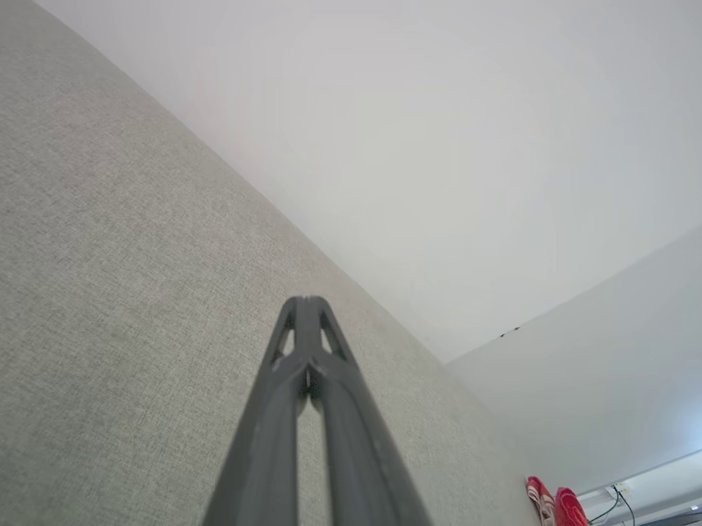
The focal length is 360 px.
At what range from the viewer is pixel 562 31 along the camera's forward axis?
0.491 meters

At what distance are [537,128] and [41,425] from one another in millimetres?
684

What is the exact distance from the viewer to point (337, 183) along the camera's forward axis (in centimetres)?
63.8

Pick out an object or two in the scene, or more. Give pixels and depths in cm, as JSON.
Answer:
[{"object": "garment", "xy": [553, 503], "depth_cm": 55.3}]

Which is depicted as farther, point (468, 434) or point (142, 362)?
point (468, 434)

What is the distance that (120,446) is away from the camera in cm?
15.5

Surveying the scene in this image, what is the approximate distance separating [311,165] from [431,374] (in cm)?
38.3

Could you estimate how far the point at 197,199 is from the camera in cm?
31.3

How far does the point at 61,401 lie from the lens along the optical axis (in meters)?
0.145

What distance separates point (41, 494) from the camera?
0.415ft

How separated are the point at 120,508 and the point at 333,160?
0.554m

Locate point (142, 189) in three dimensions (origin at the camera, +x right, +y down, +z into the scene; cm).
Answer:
(-16.2, -5.7, 25.9)

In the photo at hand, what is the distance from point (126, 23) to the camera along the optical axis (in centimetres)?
46.6

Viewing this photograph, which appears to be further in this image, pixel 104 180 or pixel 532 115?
pixel 532 115

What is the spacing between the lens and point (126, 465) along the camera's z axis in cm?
15.4

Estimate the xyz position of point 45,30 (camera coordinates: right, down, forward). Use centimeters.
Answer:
(-29.5, -22.7, 29.7)

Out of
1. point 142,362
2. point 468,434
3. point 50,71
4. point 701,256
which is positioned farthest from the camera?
point 701,256

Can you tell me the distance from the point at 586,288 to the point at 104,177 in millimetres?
875
